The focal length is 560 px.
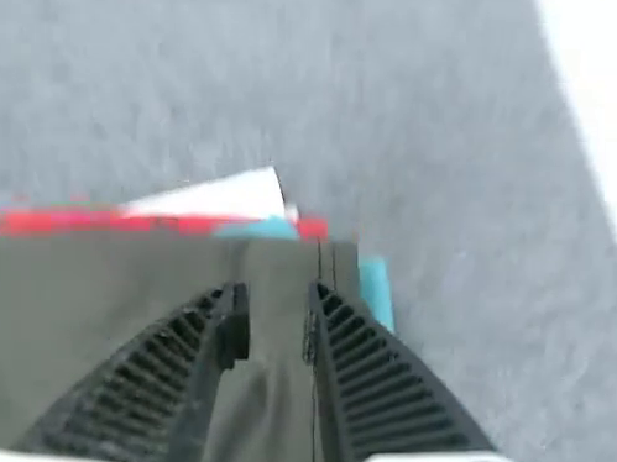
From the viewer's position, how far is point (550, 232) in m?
0.375

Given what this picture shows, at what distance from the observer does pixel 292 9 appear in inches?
14.82

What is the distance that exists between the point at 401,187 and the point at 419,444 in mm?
282

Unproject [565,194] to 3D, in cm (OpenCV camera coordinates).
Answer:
(17.2, -2.5, 38.6)

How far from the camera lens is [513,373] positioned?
13.51 inches

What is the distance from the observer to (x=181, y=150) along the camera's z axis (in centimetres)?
33.1

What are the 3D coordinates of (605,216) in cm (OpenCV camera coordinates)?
(19.8, -1.0, 38.8)

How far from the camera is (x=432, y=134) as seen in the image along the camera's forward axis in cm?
37.5

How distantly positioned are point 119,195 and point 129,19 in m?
0.119

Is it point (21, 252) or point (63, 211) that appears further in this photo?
point (63, 211)

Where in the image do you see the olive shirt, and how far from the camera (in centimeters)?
(67,320), 24.1 centimeters

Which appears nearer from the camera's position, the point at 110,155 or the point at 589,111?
the point at 110,155

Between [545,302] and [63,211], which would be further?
[545,302]

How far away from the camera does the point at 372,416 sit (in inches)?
3.62

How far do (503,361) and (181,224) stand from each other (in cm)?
20.6

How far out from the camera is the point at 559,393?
34.7 cm

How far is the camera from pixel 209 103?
34.4 cm

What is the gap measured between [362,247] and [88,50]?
20.6 centimetres
